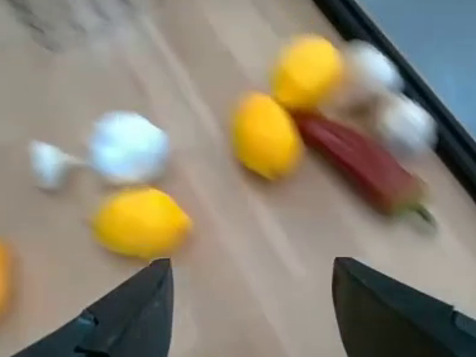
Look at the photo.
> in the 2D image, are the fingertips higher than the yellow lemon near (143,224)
no
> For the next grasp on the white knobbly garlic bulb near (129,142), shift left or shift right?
left
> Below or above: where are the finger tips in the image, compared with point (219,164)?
below
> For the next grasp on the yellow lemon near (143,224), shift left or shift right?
left
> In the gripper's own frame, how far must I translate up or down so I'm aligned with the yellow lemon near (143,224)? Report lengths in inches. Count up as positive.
-2.2
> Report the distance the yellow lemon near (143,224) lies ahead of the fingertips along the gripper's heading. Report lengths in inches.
6.8
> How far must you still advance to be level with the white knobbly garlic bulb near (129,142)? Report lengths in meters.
0.209
